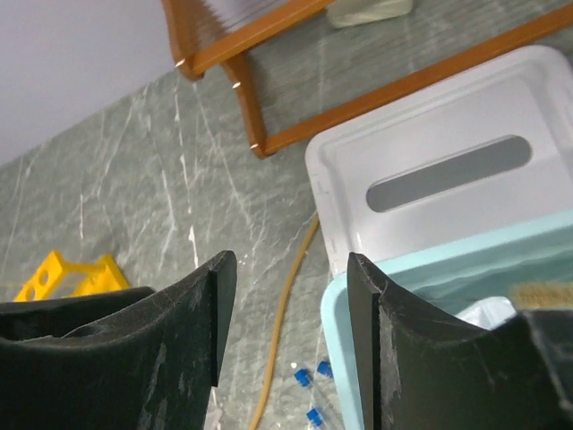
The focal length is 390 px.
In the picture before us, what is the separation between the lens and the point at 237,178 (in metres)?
0.537

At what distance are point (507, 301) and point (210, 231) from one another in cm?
37.0

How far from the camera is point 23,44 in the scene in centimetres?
54.9

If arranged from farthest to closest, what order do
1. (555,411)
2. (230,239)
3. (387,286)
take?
(230,239) → (387,286) → (555,411)

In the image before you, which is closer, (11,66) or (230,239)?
(230,239)

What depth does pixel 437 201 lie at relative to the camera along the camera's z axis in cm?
39.5

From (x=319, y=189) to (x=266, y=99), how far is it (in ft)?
0.541

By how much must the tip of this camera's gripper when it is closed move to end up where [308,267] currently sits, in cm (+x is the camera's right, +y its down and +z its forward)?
(2.5, 4.5, 31.6)

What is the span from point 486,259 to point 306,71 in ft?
1.115

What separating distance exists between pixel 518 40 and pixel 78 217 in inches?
27.02

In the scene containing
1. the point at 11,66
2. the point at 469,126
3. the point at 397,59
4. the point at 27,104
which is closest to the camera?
the point at 469,126

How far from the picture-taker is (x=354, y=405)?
0.271m

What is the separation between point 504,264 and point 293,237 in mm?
237

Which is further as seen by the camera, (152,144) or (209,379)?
(152,144)

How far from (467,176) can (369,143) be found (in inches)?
4.50

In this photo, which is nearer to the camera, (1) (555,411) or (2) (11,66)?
(1) (555,411)

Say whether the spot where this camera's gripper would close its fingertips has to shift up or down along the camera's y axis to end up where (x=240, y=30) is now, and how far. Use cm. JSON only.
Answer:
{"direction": "up", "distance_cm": 19.6}

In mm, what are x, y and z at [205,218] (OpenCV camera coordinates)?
(-113, 4, 550)

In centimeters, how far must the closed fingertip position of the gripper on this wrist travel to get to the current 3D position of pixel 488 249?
17.6

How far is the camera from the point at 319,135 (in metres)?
0.474

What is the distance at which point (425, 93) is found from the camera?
0.423 metres

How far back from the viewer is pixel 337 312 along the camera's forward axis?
0.291m

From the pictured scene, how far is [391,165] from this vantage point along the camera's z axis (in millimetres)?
426

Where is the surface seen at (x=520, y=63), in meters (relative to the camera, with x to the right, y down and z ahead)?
(0.242, -0.157, 0.385)

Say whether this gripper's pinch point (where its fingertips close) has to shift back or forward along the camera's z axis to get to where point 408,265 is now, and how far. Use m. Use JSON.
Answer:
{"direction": "forward", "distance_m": 0.122}

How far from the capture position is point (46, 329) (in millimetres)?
205

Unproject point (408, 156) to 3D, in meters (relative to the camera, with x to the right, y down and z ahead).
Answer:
(0.134, -0.064, 0.419)
